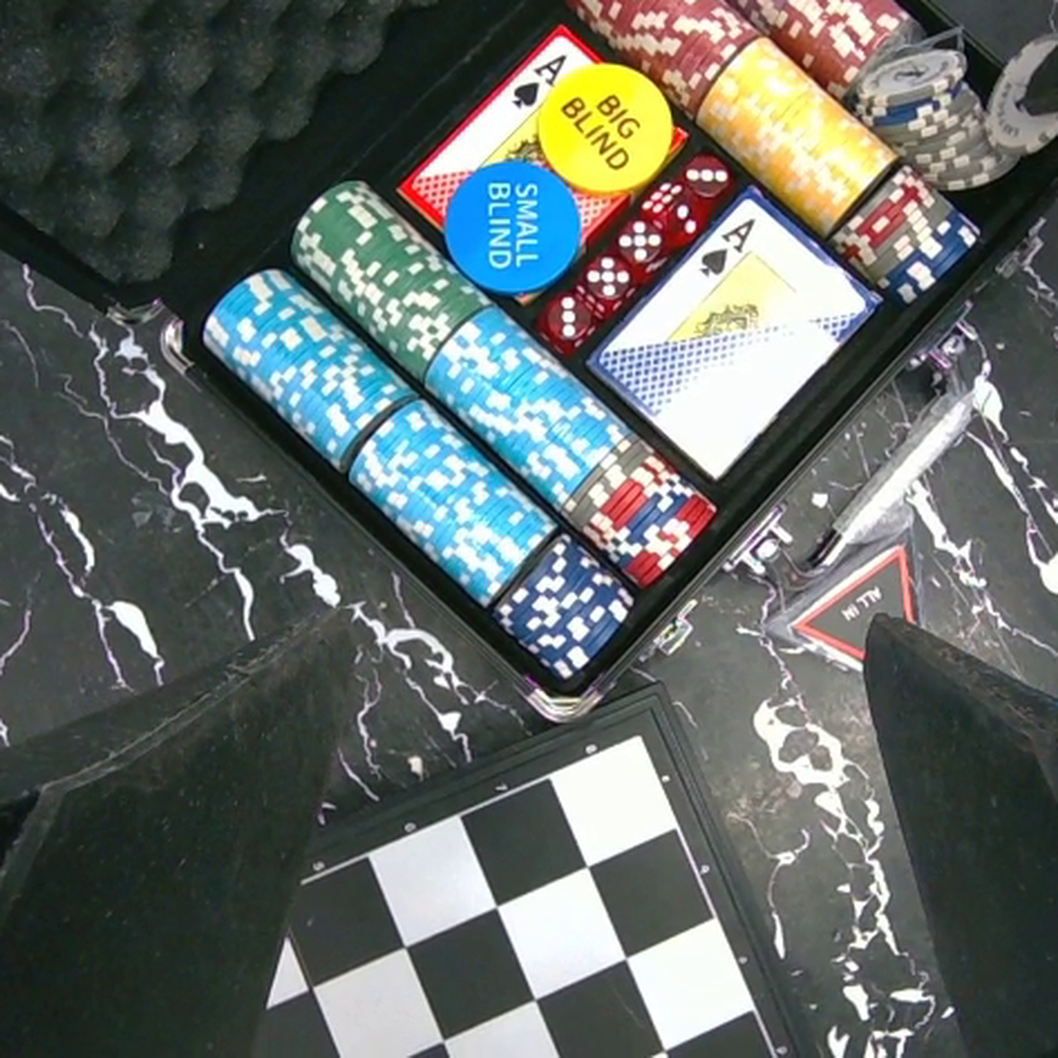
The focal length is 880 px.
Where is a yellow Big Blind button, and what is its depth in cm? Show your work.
Position in the image: (602, 124)
Endpoints: (537, 128), (672, 128)
Span in the image = 672 − 537 = 135 px
Physical span ≈ 5.0 cm
Depth = focal length × physical span ÷ span in the image = 880 × 5.0 ÷ 135 = 32.6 cm
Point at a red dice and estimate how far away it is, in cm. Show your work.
Position in the image: (569, 320)
Endpoints: (547, 341), (585, 303)
Span in the image = √((585 − 547)² + (341 − 303)²) = 54 px
Physical span ≈ 2.0 cm
Depth = focal length × physical span ÷ span in the image = 880 × 2.0 ÷ 54 = 32.6 cm
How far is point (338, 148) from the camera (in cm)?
31.5
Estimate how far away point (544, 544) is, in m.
0.304
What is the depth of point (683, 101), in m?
0.329
